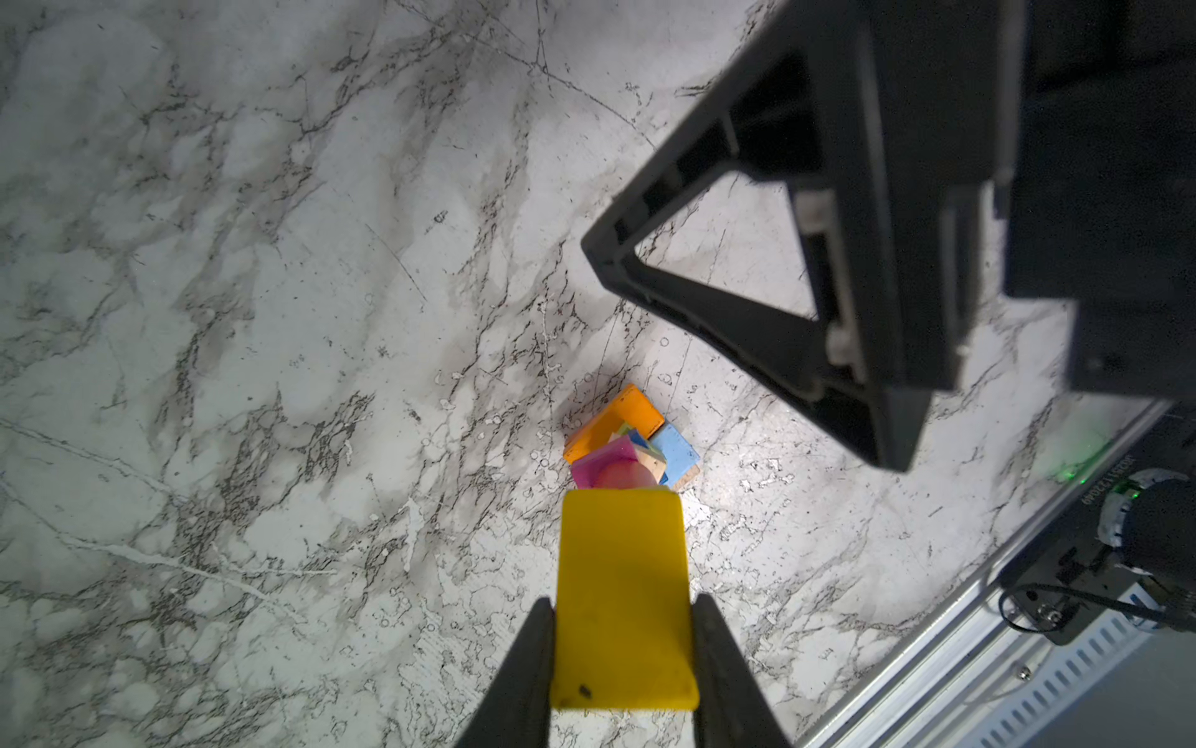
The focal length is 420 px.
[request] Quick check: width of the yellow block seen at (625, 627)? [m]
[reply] 0.028 m
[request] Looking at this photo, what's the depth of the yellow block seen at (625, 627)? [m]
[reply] 0.086 m
